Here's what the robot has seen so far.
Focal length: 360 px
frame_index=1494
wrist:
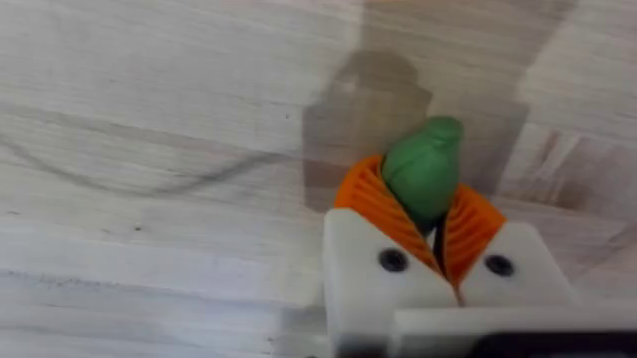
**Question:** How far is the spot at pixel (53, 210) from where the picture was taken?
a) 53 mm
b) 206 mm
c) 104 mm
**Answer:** b)

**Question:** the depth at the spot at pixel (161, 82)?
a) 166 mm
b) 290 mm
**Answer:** a)

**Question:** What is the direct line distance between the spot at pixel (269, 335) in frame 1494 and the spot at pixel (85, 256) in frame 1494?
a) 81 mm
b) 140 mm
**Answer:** b)

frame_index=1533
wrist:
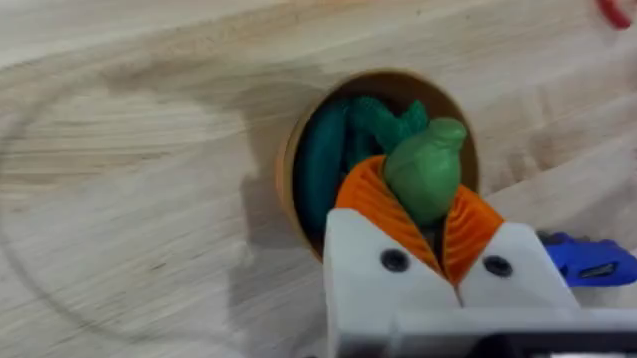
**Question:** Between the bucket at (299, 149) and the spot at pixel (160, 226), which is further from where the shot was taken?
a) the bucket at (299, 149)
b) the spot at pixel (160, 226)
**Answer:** b)

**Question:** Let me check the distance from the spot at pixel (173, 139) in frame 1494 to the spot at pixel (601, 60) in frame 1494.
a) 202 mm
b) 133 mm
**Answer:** a)

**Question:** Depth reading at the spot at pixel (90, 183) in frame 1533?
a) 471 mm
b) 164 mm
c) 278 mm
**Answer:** c)

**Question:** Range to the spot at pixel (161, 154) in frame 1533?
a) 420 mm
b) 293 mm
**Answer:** b)

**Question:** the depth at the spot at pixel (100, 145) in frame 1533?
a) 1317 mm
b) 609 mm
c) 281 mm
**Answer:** c)

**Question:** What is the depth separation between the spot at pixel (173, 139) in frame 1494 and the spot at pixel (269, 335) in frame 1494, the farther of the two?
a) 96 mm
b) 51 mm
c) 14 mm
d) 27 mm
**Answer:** a)

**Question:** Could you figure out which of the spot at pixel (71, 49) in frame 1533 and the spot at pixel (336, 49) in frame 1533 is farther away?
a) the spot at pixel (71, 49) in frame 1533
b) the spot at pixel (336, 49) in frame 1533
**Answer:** b)

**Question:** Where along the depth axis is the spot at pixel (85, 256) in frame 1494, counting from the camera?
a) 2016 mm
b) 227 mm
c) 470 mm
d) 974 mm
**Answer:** b)

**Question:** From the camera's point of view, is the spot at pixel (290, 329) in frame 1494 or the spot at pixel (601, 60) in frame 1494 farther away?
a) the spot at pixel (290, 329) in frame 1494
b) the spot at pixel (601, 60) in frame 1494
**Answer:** a)

